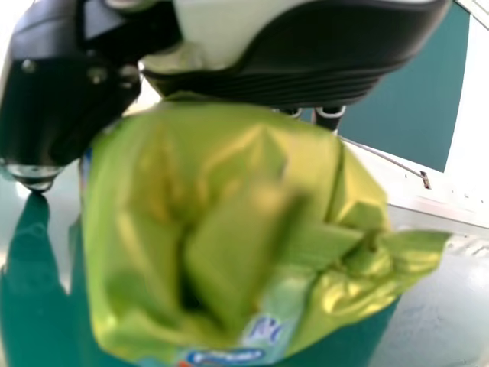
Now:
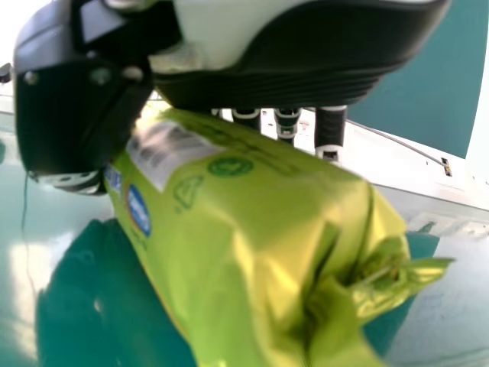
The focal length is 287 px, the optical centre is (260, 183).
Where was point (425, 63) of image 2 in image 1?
[406, 78]
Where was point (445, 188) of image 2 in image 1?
[425, 201]
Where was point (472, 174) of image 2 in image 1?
[451, 188]
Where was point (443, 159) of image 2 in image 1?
[422, 172]
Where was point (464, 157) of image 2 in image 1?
[442, 171]
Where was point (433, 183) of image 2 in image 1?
[412, 196]
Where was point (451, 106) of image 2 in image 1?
[430, 121]
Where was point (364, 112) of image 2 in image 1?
[344, 125]
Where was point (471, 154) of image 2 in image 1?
[450, 169]
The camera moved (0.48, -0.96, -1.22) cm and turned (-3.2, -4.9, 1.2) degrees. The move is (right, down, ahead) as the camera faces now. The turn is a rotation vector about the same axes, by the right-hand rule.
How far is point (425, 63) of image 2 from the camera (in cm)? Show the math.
In image 1: (406, 78)
Lens distortion: too large to triangulate
Depth by eye ≈ 53.4 cm
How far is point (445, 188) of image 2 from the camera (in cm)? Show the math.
In image 1: (425, 201)
Lens distortion: too large to triangulate
Depth by eye ≈ 50.8 cm
